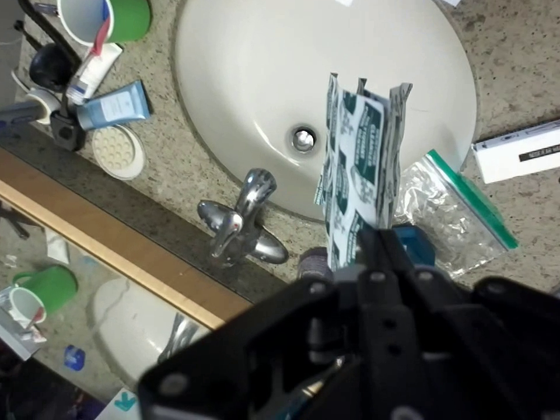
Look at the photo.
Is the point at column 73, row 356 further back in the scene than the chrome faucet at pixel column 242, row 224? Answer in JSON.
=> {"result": true}
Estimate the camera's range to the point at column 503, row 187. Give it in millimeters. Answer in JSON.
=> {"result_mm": 515}
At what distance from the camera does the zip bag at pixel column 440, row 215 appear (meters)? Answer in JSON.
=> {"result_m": 0.556}
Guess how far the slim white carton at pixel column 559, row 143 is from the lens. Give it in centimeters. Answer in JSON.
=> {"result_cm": 44.0}
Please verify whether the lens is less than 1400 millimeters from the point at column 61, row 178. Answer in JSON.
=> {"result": true}
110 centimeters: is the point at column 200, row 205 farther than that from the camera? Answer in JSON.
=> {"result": false}
